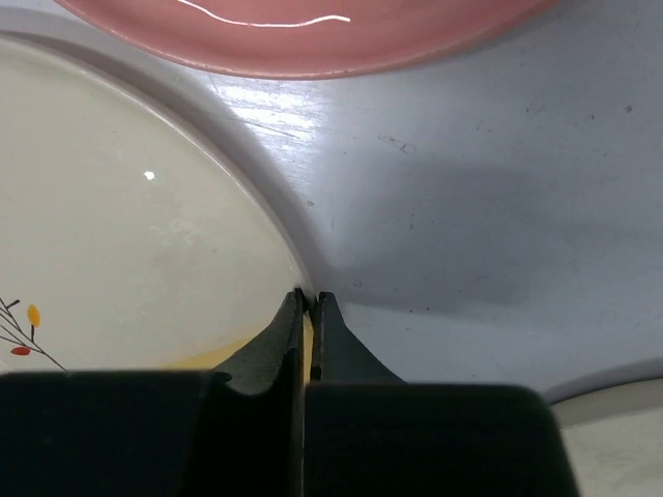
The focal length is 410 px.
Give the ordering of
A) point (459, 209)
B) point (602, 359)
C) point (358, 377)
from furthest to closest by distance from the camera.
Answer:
point (602, 359) > point (459, 209) > point (358, 377)

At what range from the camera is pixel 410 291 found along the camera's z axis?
150 mm

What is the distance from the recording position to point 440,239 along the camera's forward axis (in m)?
0.136

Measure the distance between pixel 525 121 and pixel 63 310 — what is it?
0.191 meters

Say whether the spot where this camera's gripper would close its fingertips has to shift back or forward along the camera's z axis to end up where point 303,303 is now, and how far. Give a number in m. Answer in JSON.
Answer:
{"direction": "back", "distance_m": 0.020}

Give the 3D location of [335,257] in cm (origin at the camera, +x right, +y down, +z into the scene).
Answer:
(0.2, 0.2, 14.5)

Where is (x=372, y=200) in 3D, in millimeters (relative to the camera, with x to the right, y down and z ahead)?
(14, -16, 132)

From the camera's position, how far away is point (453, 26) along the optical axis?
0.096 m

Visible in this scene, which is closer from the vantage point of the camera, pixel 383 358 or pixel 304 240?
pixel 304 240

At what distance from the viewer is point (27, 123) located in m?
0.128

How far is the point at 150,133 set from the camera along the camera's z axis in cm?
12.6

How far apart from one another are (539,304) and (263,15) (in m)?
0.128

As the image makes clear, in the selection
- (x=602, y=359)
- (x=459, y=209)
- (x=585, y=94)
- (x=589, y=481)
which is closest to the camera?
(x=585, y=94)

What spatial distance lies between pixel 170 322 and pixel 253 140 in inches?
3.60

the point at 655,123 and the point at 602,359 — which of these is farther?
the point at 602,359

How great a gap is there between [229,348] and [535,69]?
0.151m

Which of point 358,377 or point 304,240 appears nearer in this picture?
point 358,377

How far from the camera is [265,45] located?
10.5 cm

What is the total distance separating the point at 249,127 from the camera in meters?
0.124

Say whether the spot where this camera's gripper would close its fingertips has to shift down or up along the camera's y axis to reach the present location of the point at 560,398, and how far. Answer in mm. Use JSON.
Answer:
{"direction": "down", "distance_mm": 44}

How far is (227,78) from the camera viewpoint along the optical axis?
0.386 feet

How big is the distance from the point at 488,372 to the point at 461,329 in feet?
0.087

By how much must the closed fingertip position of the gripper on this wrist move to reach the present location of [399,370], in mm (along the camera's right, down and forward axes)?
(36, 33, 24)

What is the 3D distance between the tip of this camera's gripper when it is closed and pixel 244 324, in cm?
3.7

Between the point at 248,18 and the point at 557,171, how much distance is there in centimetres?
9.6

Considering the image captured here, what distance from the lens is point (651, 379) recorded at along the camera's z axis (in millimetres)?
153

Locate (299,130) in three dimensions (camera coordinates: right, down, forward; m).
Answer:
(-0.009, -0.036, 0.123)
